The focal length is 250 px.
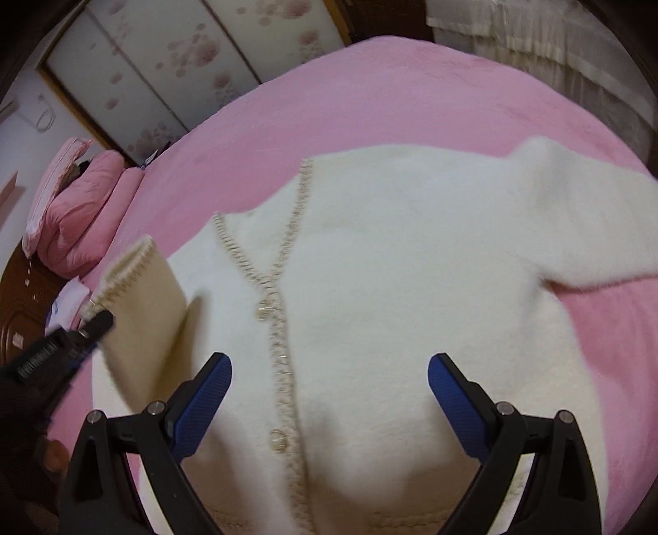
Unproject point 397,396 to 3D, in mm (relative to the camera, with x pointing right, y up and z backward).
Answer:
(46, -76, -151)

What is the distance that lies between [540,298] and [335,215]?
0.205m

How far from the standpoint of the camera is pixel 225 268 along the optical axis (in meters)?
0.281

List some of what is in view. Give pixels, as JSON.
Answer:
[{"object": "dark wooden headboard", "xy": [16, 305]}, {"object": "flower-patterned wardrobe", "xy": [172, 62]}, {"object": "folded pink quilt", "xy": [82, 214]}]

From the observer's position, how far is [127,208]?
873 mm

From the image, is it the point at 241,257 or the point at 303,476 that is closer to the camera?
the point at 303,476

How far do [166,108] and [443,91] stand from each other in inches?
78.02

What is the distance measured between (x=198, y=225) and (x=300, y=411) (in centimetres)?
35.6

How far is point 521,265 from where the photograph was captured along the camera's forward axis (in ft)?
0.497

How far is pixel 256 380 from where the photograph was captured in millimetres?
196

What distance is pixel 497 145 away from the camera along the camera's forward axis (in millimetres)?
221

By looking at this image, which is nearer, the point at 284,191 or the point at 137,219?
the point at 284,191

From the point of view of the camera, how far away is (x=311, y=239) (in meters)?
0.247

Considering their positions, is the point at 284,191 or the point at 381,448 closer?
the point at 381,448

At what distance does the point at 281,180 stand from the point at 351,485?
36.7cm

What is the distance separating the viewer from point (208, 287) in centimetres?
27.8

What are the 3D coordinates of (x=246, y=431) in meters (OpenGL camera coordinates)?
(-0.068, -0.125, -0.176)

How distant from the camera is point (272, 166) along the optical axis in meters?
0.379
